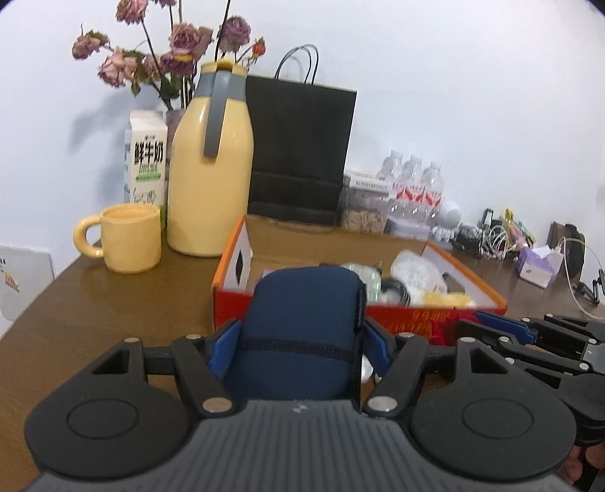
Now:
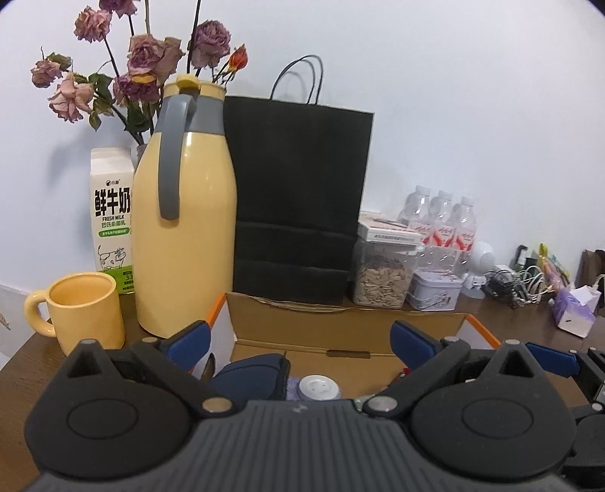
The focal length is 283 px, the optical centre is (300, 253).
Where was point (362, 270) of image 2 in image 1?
[346, 212]
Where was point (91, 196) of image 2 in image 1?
[131, 147]
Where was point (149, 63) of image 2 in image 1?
[189, 46]
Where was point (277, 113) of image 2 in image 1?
[282, 89]
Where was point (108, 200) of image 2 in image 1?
[145, 151]
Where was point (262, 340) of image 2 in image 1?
[272, 255]
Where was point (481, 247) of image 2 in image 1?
[448, 205]
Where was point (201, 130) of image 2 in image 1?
[233, 98]
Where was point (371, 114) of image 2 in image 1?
[355, 93]
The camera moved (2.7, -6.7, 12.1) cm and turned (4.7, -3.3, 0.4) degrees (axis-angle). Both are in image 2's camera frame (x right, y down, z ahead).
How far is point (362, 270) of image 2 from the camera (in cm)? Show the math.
Match in image 1: (346, 212)
Lens distortion: small
With the camera's turn undone = (346, 212) rotated by (-4.7, 3.3, -0.4) degrees = (362, 235)
Disparity in y = 235 - 270 = -35 px
Pixels from centre = 235 - 253 = -18 px
Depth = (focal length * move down - pixels from centre * move ahead) / disparity = (283 * (-6.7) - (-18) * 12.1) / (-35) = (-1896.1 - (-217.8)) / (-35) = -1678.3 / (-35) = 48.0 cm
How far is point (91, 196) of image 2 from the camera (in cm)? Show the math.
Match in image 1: (131, 147)
Lens distortion: too large to triangulate
Depth ≈ 32.1 cm
